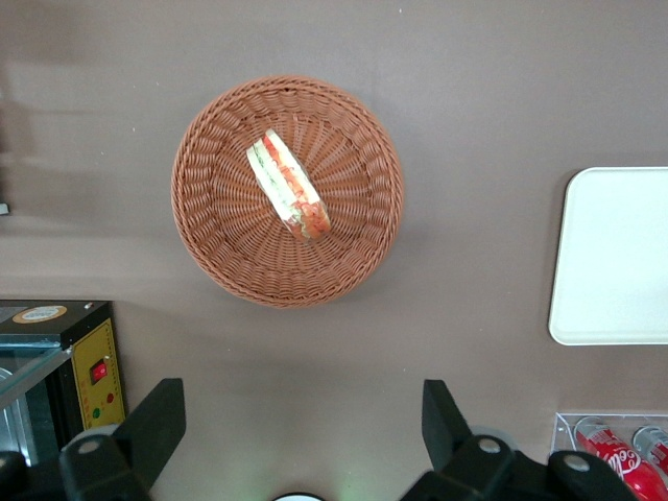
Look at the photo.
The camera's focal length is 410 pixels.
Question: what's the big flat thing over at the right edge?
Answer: it's a white rectangular tray.

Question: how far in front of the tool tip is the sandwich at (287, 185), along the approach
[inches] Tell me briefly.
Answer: The sandwich at (287, 185) is 12.5in ahead.

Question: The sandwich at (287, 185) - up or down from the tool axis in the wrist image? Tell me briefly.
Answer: Up from the camera's view.

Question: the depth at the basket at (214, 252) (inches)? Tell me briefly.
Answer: 21.7in, roughly.

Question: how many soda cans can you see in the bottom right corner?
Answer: there are two soda cans.

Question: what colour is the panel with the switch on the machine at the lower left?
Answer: yellow

